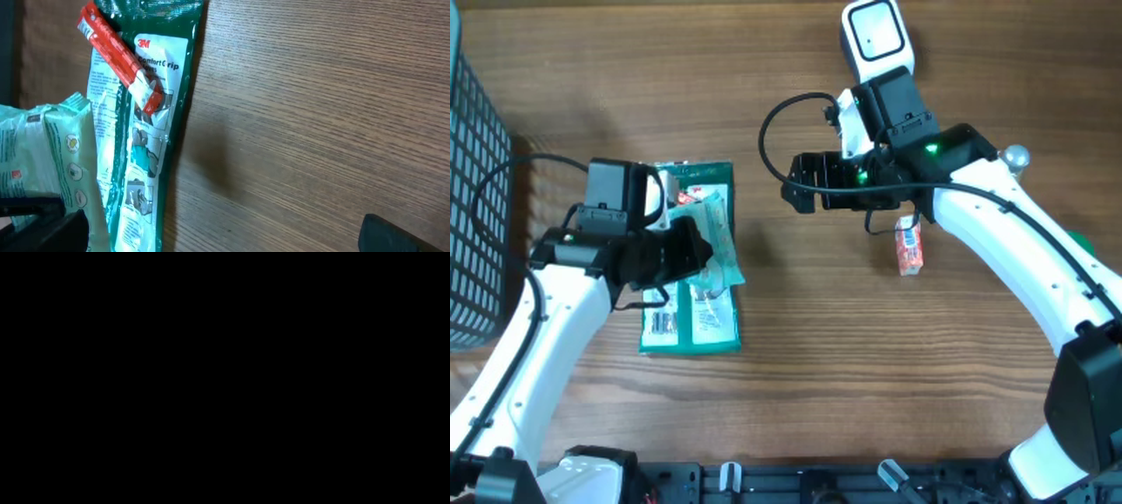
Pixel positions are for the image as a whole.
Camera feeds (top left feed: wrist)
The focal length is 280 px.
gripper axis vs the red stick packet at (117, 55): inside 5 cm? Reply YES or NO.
NO
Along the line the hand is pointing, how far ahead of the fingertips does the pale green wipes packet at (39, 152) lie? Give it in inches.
3.5
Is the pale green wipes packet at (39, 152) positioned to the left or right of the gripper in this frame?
left
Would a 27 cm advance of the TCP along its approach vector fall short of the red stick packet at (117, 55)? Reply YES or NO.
NO
